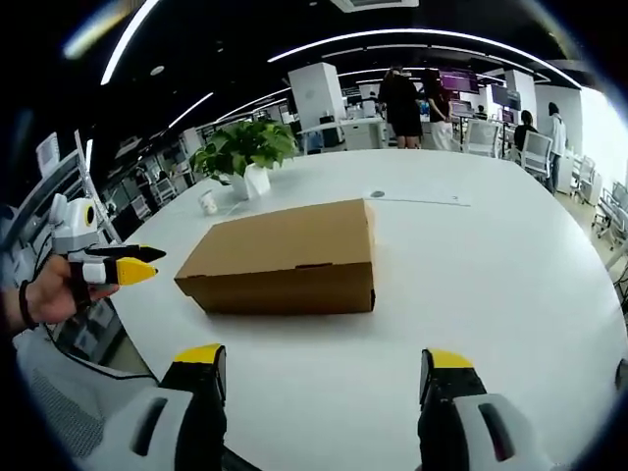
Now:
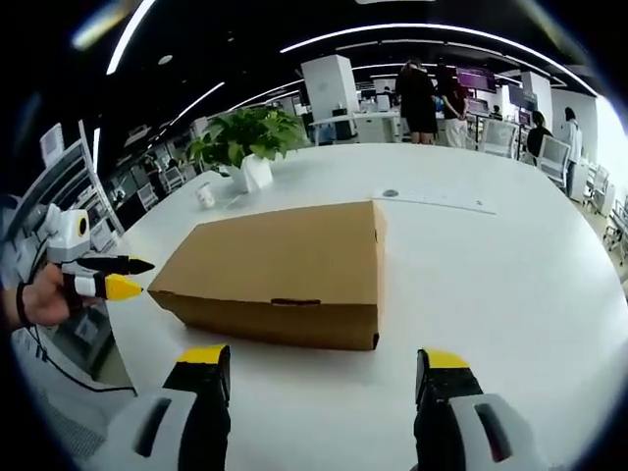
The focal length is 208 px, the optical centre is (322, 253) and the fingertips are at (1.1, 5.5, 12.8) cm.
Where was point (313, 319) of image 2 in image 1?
[319, 282]
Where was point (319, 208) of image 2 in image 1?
[317, 206]
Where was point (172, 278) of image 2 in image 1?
[200, 264]
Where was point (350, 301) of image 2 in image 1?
[350, 261]
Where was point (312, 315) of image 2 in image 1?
[318, 278]
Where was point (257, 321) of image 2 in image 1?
[269, 294]
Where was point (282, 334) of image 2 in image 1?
[291, 303]
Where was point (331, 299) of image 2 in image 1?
[336, 261]
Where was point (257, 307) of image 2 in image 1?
[271, 278]
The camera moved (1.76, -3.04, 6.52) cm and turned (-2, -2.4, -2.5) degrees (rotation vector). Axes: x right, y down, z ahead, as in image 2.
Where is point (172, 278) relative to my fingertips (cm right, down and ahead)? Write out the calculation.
Same point in image 1: (200, 264)
Lens distortion: too large to triangulate
Estimated depth: about 21.3 cm
Right of the camera: about -19.1 cm
Down from the camera: about 3.2 cm
From the fingertips = (right, down, depth) - fingertips = (-19.1, 3.2, 21.3) - (1.1, 5.5, 12.8) = (-20.2, -2.3, 8.5) cm
Between the fingers? no
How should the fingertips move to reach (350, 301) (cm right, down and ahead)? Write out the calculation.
Same point in image 1: (350, 261)
Lens distortion: small
Without the rotation = (350, 261) rotated by (2, 2.4, 2.5) degrees = (359, 255)
Disparity in y = 255 - 301 = -46 px
Pixels from centre = 255 - 253 = 2 px
Depth = (focal length * move down - pixels from centre * move ahead) / disparity = (208 * (-3.04) - 2 * 6.52) / (-46) = (-632.32 - 13.04) / (-46) = -645.36 / (-46) = 14.0 cm
Right of the camera: about 2.0 cm
Down from the camera: about 3.4 cm
From the fingertips = (right, down, depth) - fingertips = (2.0, 3.4, 14.0) - (1.1, 5.5, 12.8) = (0.9, -2.1, 1.2) cm
Between the fingers? no
